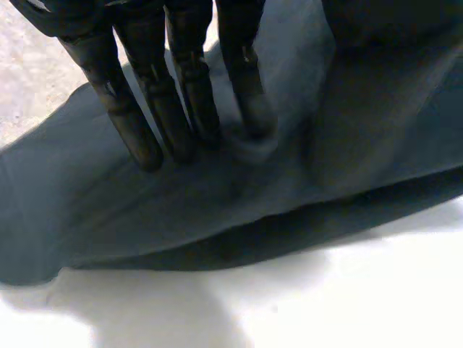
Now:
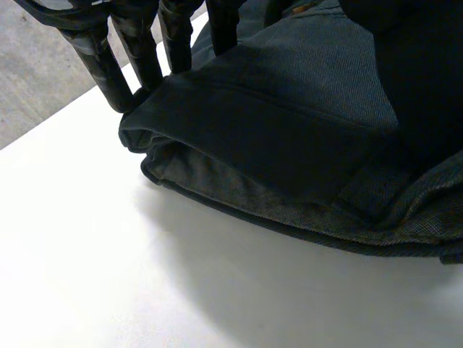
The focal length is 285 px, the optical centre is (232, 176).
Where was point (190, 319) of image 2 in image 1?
[228, 309]
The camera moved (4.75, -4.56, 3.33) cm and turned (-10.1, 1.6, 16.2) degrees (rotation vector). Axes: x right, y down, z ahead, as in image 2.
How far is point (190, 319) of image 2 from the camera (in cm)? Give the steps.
Same point in image 1: (228, 309)
Lens distortion: small
Without the rotation = (228, 309) rotated by (10.1, -1.6, -16.2) degrees = (249, 250)
Parallax in y = 250 − 319 = -69 px
Pixels from centre = 250 − 176 = 74 px
Depth = (focal length × move down − pixels from centre × move ahead) ÷ parallax = (285 × (-4.56) − 74 × 3.33) ÷ (-69) = (-1299.6 − 246.42) ÷ (-69) = -1546.02 ÷ (-69) = 22.4 cm
